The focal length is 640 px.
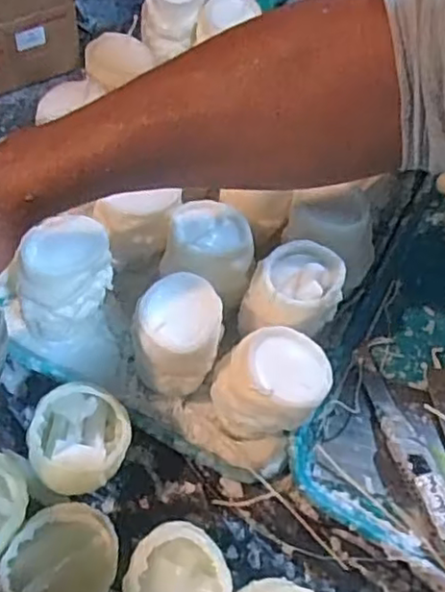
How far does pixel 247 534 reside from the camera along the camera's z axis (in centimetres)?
49.5

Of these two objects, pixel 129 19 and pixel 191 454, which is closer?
pixel 191 454

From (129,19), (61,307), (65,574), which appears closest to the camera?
(65,574)

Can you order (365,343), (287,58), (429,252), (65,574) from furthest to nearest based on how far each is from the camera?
(429,252), (365,343), (65,574), (287,58)

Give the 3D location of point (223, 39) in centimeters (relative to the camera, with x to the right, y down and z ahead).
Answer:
(0.0, -13.3, 33.1)

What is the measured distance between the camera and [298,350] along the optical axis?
0.461m

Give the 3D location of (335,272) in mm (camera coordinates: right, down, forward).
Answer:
(87, -18, 501)

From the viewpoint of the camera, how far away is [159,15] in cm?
63.6

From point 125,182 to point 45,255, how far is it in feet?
0.447

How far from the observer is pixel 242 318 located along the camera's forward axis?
51.8cm

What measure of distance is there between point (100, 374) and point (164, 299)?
111mm

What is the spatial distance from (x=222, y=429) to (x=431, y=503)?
6.51 inches

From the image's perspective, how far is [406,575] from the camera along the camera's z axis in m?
0.482

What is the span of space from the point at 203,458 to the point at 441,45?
340 millimetres

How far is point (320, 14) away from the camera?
0.307m

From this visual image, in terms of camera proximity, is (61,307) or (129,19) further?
(129,19)

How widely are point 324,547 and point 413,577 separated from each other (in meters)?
0.066

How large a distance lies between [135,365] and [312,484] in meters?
0.172

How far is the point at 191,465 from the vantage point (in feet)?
1.668

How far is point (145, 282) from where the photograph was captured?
0.582 m

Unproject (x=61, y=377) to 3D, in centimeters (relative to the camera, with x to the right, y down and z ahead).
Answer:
(-12.9, 6.5, 51.4)

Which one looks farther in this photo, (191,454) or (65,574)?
(191,454)

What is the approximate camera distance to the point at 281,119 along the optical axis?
1.039 ft
